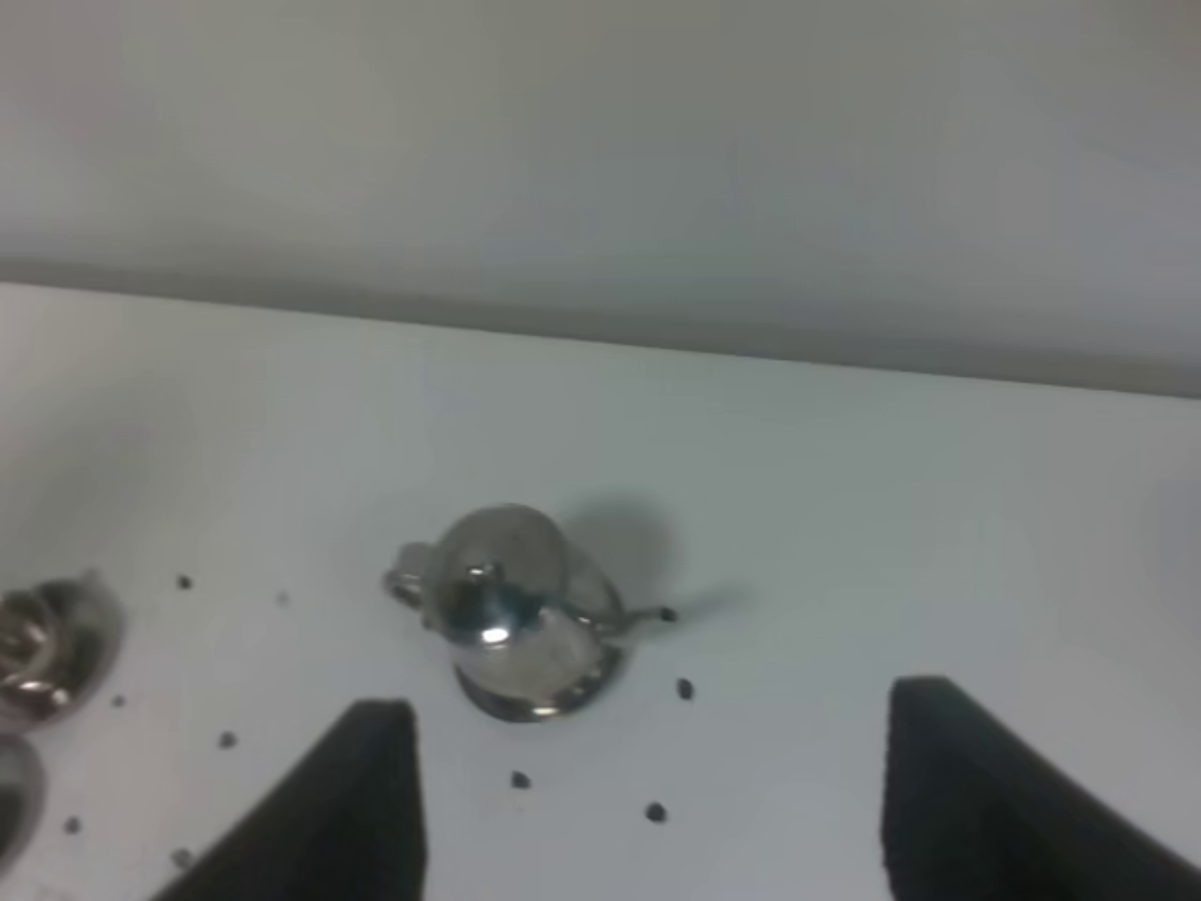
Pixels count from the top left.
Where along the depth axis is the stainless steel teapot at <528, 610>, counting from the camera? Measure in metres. 0.507 metres
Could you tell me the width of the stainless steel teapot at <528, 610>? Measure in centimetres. 7.9 centimetres
